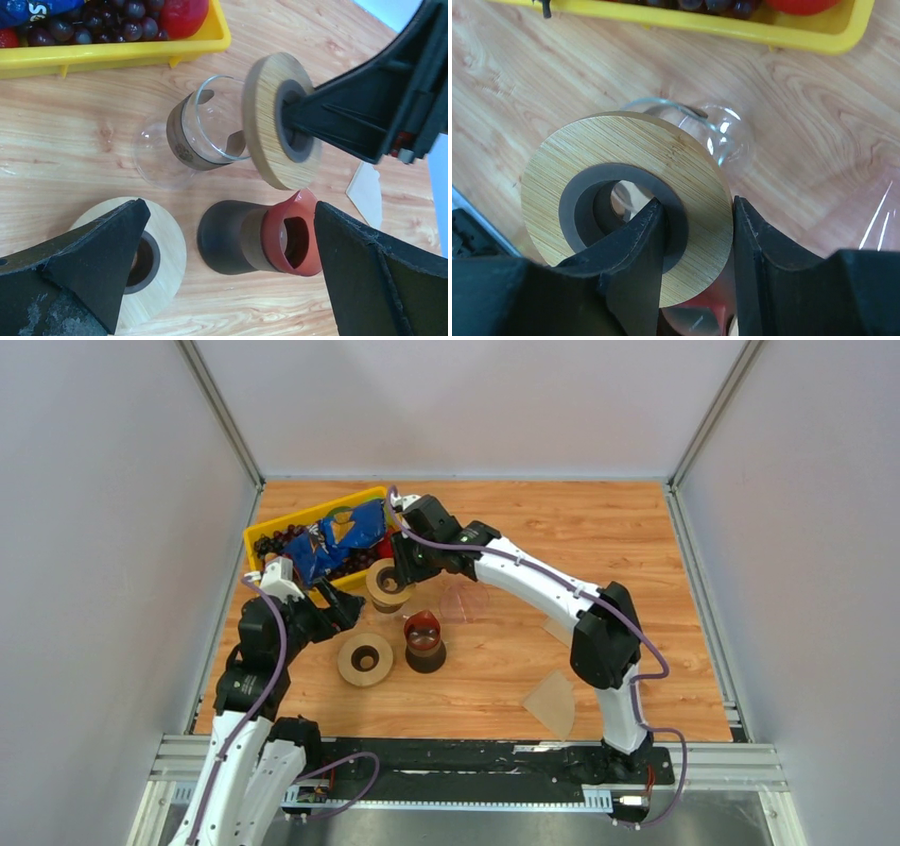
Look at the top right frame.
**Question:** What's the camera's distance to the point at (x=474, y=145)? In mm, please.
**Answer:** about 425 millimetres

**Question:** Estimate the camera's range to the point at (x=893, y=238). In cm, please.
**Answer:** about 25 centimetres

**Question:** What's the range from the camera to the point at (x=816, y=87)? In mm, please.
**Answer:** about 258 millimetres

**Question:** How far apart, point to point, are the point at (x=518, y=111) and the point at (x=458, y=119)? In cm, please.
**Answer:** about 11 centimetres

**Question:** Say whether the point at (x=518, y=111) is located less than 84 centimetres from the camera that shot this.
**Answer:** yep

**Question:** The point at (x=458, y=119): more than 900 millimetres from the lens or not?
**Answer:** nope

